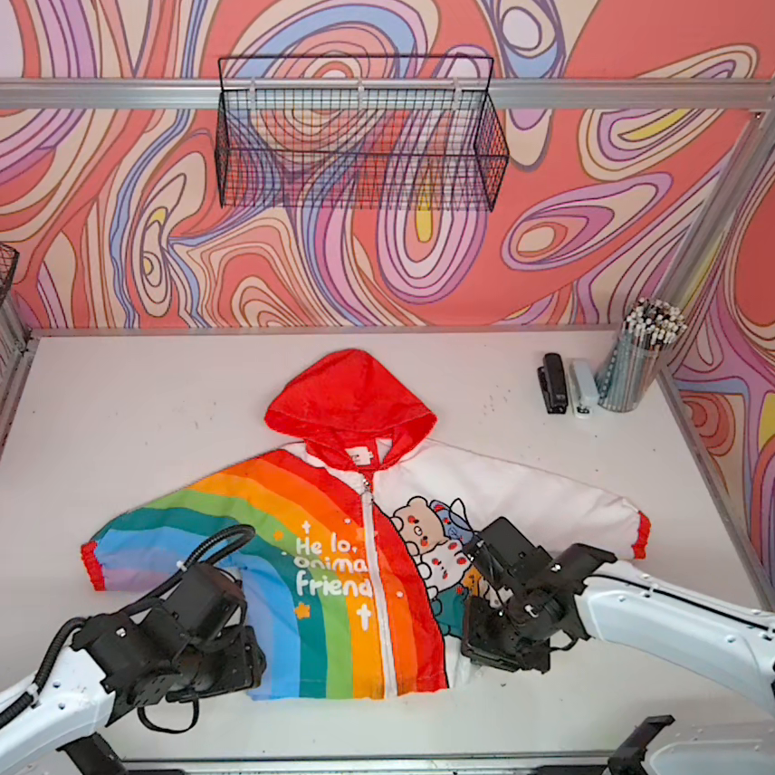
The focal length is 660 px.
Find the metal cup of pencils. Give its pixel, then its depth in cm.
(625, 369), 104.7 cm
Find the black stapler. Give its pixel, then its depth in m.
(551, 375), 1.114 m
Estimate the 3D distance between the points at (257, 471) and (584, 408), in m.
0.549
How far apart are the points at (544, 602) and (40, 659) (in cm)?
45.1
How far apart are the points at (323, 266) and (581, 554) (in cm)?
68.9
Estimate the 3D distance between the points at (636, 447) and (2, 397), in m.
1.091
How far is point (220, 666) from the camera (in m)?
0.717
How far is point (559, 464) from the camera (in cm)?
104.3
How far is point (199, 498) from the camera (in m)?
0.981
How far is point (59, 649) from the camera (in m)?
0.551
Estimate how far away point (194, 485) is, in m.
1.006
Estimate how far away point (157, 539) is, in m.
0.932
